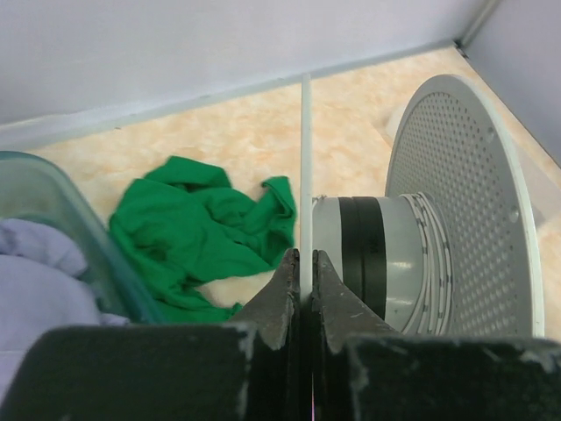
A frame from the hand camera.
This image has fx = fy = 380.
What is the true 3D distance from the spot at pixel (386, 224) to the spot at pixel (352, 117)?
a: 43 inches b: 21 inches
b: 21 inches
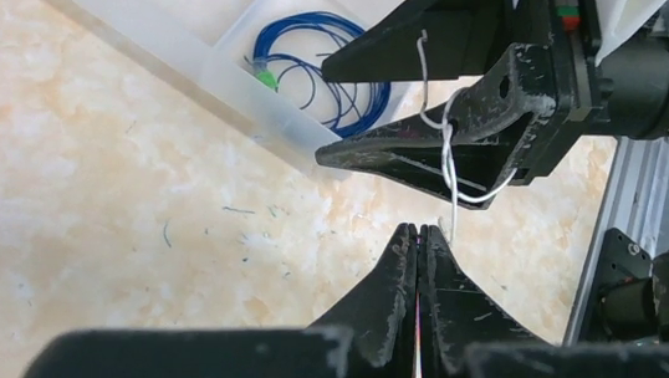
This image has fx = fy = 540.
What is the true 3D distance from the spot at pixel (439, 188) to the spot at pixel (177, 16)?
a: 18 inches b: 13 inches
b: 13 inches
